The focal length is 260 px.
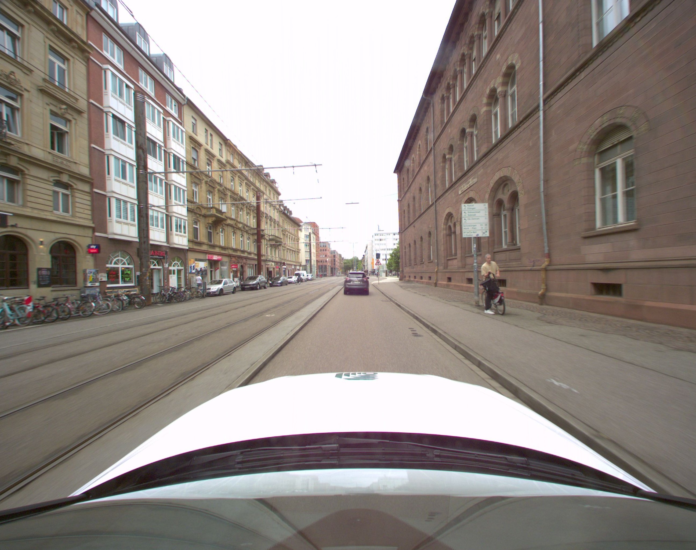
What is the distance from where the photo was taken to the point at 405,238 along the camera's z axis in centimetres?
3706

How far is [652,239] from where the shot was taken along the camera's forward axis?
6.08 meters

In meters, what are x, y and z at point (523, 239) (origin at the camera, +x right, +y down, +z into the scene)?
(7.04, -1.37, 10.76)

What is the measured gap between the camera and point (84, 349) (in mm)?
4972

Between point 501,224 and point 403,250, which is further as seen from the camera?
point 403,250

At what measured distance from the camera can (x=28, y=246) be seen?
13.3 metres

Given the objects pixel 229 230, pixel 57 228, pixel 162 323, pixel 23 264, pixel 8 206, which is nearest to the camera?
pixel 162 323

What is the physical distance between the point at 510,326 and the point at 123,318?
479 inches

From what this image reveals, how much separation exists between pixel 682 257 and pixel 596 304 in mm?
2188

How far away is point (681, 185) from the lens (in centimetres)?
553

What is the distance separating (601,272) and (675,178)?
258 centimetres

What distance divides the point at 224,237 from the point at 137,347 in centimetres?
3041

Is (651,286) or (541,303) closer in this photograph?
(651,286)

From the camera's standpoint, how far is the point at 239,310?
32.3 ft

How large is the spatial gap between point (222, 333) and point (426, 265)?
2243 centimetres

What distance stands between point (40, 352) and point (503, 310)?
10624 mm

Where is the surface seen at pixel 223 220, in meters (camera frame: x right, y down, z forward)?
(-15.11, -6.10, 30.51)

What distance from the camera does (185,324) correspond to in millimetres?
7509

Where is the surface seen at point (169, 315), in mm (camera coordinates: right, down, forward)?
(-6460, 1471, 9148)

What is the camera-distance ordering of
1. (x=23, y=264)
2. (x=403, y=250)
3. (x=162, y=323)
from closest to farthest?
1. (x=162, y=323)
2. (x=23, y=264)
3. (x=403, y=250)

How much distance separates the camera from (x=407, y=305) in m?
11.1

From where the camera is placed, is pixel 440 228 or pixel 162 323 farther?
pixel 440 228

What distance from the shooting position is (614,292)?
285 inches
